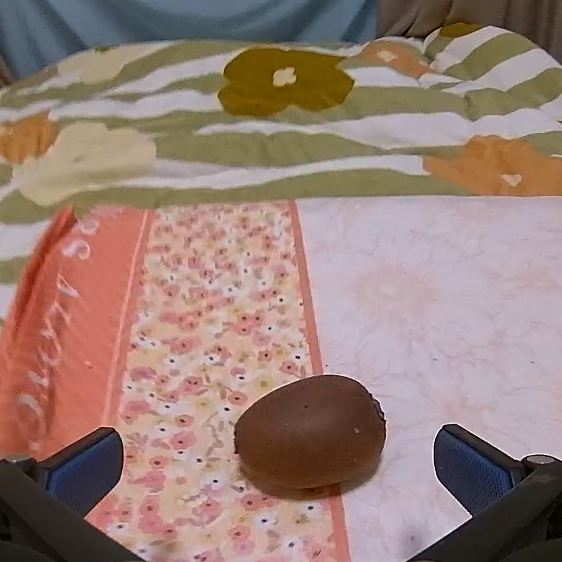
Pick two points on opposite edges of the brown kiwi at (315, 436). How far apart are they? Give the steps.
Actual span ≈ 6.6 cm
Edges: (237, 455), (385, 421)
Span in pixels = √((385 − 237)² + (455 − 421)²) = 152 px
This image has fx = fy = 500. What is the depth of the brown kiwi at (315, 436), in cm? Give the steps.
Distance from the camera = focal length × actual span ÷ span in pixels = 500 × 6.6 ÷ 152 = 21.7 cm
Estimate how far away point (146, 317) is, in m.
0.293
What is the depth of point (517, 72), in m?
0.954
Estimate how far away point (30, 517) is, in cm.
7.4
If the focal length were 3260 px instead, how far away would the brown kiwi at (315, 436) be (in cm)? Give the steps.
Distance from the camera = focal length × actual span ÷ span in pixels = 3260 × 6.6 ÷ 152 = 141.6 cm
